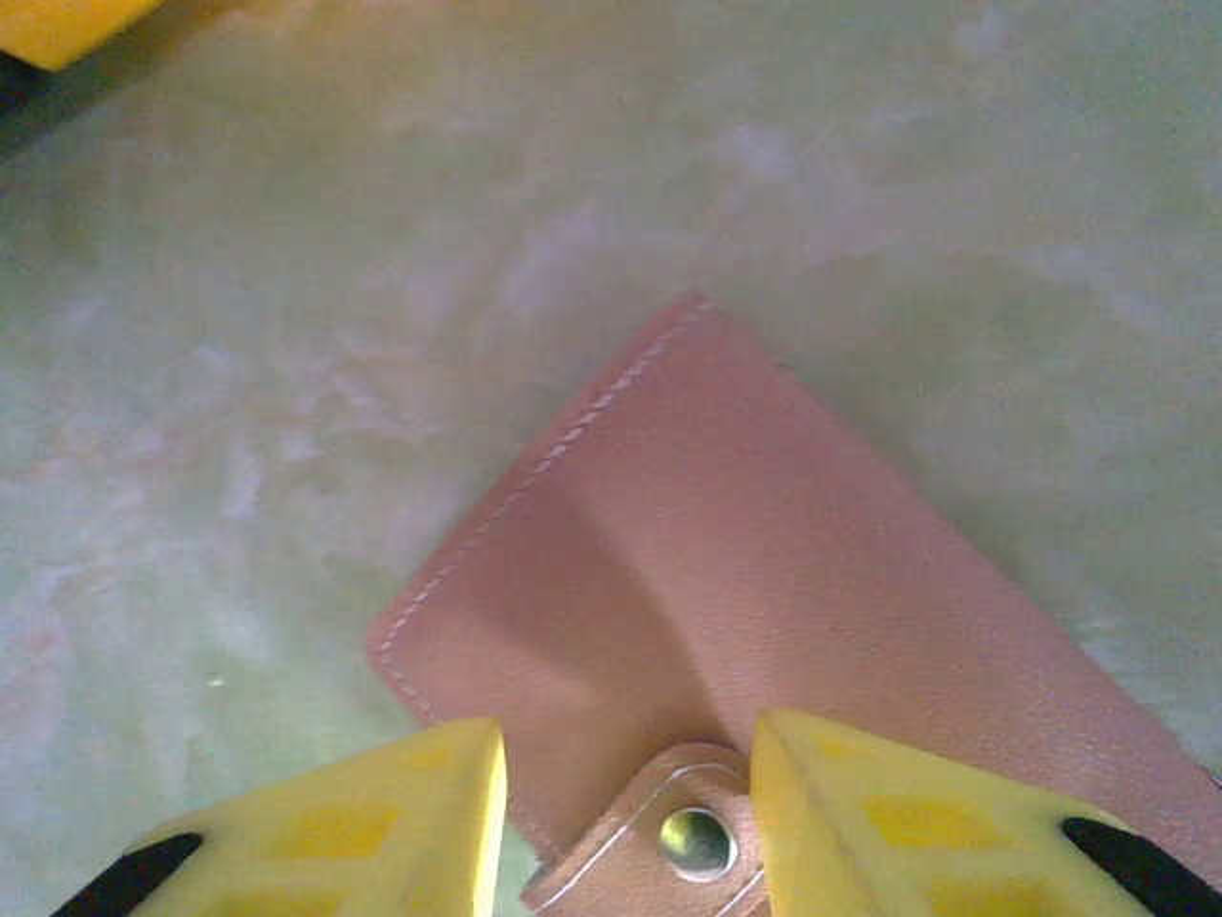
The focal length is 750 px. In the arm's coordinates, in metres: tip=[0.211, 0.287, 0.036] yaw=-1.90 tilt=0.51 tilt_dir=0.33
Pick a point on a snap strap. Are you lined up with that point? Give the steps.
Snap strap: at (697, 841)
Going straight down, the gripper lands at: (649, 726)
Offset right in the image ≈ 0.007 m
Offset up in the image ≈ -0.014 m
Image right, in the arm's axes = (cos(yaw), sin(yaw)) = (cos(-1.90), sin(-1.90)) = (-0.323, -0.946)
Image up, in the arm's axes = (-sin(yaw), cos(yaw)) = (0.946, -0.323)
Move = offset right * image right + offset up * image up = 0.007 * (-0.323, -0.946) + (-0.014) * (0.946, -0.323) = (-0.016, -0.002) m
Goal = tip + move = (0.211, 0.287) + (-0.016, -0.002) = (0.195, 0.285) m
Distance to move = sqrt((-0.016)^2 + (-0.002)^2) = 0.016 m
Lined up (within 0.02 m)? 0.016 < 0.02, so yes
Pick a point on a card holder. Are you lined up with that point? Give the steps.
Card holder: at (764, 554)
Going straight down, the gripper lands at: (649, 726)
Offset right in the image ≈ 0.016 m
Offset up in the image ≈ 0.024 m
Image right, in the arm's axes = (cos(yaw), sin(yaw)) = (cos(-1.90), sin(-1.90)) = (-0.323, -0.946)
Image up, in the arm's axes = (-sin(yaw), cos(yaw)) = (0.946, -0.323)
Move = offset right * image right + offset up * image up = 0.016 * (-0.323, -0.946) + 0.024 * (0.946, -0.323) = (0.018, -0.023) m
Goal = tip + move = (0.211, 0.287) + (0.018, -0.023) = (0.229, 0.264) m
Distance to move = sqrt(0.018^2 + (-0.023)^2) = 0.029 m
Lined up (within 0.02 m)? 0.029 >= 0.02, so no
